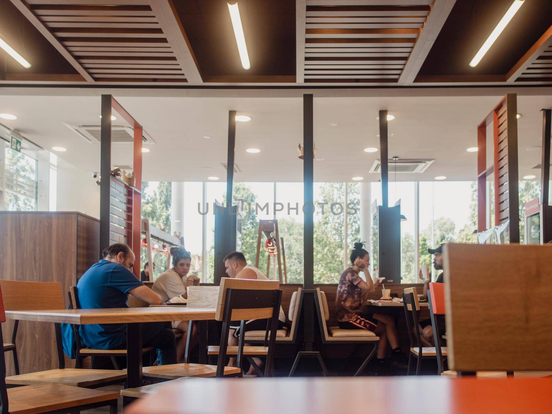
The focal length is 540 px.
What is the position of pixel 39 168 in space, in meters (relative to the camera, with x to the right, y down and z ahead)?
(-4.83, -0.79, 10.98)

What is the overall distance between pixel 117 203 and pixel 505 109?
4741 millimetres

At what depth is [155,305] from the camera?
396 cm

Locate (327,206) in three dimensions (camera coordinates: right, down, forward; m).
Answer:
(1.17, -0.01, 12.24)

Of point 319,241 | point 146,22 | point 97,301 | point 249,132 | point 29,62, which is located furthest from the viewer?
point 319,241

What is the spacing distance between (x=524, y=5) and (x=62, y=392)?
16.9 ft

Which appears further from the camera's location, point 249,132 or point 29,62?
point 249,132

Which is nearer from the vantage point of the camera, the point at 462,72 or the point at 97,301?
the point at 97,301

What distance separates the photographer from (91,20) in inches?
186

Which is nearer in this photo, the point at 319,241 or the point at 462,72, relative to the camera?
the point at 462,72

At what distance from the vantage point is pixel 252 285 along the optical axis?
93.4 inches

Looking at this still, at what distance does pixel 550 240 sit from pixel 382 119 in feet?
8.69

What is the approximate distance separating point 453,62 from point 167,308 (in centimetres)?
484

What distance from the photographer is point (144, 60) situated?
5.54 metres

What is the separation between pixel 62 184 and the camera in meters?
11.7

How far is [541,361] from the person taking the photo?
90 centimetres

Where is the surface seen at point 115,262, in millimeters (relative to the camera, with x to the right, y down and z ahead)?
(-1212, 415, 4051)

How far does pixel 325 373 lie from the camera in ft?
16.3

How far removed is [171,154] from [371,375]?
5.40 metres

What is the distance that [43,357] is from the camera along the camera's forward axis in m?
4.97

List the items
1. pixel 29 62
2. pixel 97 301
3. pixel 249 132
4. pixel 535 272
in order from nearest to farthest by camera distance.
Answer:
pixel 535 272
pixel 97 301
pixel 29 62
pixel 249 132

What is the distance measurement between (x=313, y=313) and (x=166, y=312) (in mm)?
3788

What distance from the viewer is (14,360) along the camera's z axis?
11.6 feet
